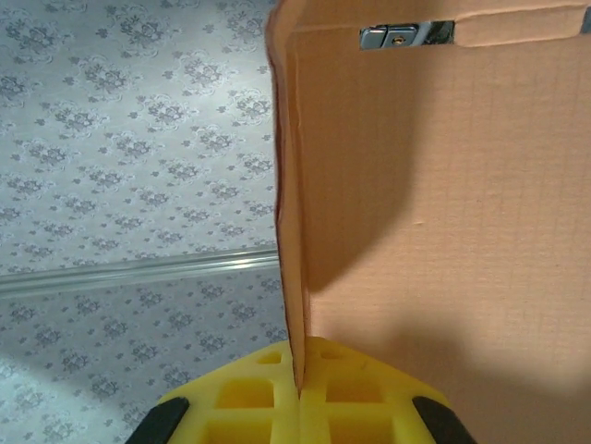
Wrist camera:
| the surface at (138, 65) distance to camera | 18.8 inches |
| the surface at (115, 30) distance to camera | 17.4 inches |
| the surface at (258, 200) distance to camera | 27.7 inches |
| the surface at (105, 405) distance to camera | 24.9 inches |
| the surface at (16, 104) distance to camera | 19.4 inches |
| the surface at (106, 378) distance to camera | 26.1 inches |
